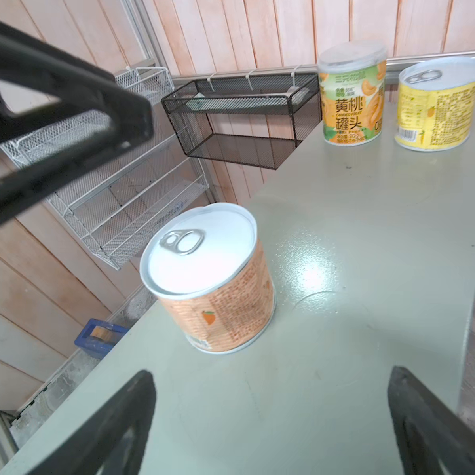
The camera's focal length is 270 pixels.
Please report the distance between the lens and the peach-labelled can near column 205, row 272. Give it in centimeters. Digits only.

14.8

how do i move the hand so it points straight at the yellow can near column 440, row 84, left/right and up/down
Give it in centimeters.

right 16.7, up 9.2

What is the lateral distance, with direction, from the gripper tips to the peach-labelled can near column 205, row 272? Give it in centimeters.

left 3.3

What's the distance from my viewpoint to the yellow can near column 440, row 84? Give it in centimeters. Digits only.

24.9

